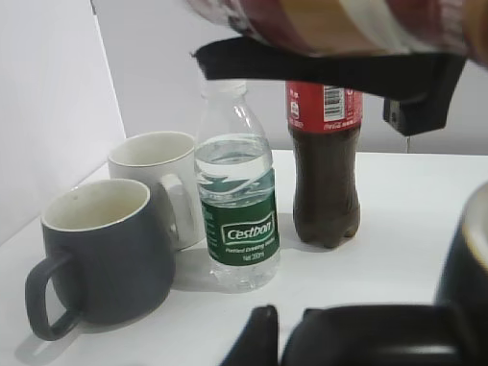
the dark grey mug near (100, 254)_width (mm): 100
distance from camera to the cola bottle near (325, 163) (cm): 39.3
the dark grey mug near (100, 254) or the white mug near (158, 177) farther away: white mug
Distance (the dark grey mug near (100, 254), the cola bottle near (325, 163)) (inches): 7.4
